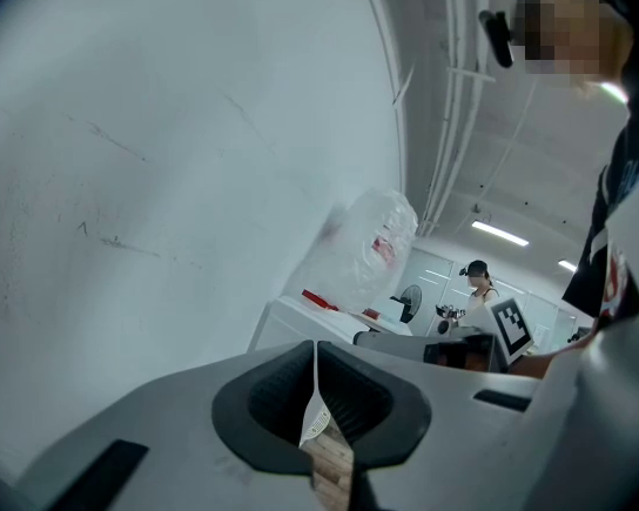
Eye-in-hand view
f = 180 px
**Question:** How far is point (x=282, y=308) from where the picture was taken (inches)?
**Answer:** 19

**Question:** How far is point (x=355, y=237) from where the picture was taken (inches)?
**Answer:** 22

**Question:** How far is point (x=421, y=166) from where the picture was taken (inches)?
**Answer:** 82

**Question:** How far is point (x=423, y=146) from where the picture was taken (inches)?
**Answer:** 70

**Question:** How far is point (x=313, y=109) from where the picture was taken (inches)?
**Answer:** 15

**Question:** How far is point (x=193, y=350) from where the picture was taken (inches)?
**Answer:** 12

